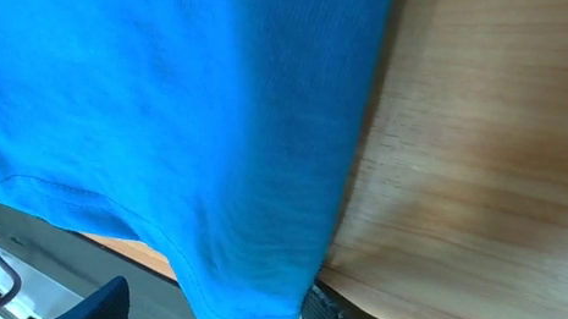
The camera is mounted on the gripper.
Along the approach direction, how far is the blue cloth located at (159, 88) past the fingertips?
12 millimeters
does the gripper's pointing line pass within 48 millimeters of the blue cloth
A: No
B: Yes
A
